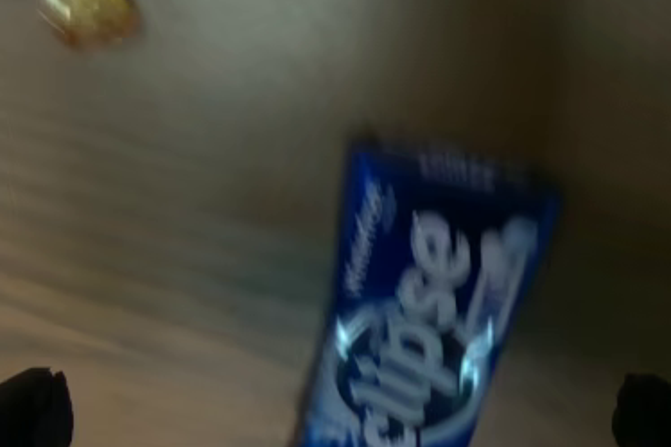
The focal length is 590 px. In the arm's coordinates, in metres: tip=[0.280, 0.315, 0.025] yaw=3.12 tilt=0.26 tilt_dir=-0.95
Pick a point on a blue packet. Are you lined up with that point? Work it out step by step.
Blue packet: at (422, 336)
Going straight down, the gripper lands at: (369, 310)
Error right in the picture ≈ 0.011 m
Error up in the picture ≈ -0.005 m
Picture right, in the arm's axes = (cos(yaw), sin(yaw)) = (cos(3.12), sin(3.12)) = (-1.000, 0.022)
Picture up, in the arm's axes = (-sin(yaw), cos(yaw)) = (-0.022, -1.000)
Move = error right × picture right + error up × picture up = 0.011 × (-1.000, 0.022) + (-0.005) × (-0.022, -1.000) = (-0.011, 0.005) m
Target = tip + move = (0.280, 0.315) + (-0.011, 0.005) = (0.269, 0.320) m
Length of the move = √((-0.011)² + 0.005²) = 0.012 m
Lined up (within 0.02 m)? 0.012 < 0.02, so yes
